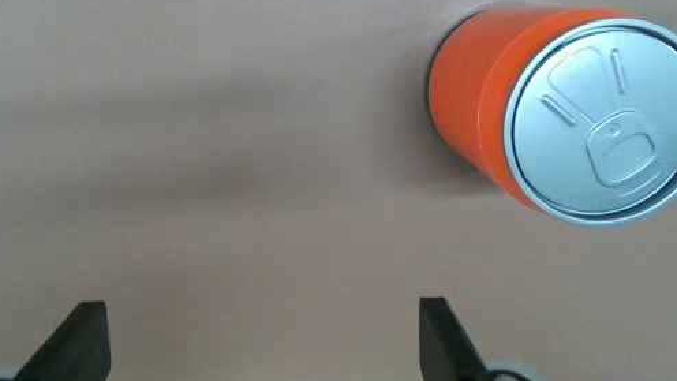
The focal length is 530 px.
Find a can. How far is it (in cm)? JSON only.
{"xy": [579, 105], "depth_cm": 40.1}
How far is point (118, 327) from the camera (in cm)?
65.7
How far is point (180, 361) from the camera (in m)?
0.668
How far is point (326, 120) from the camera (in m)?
0.606
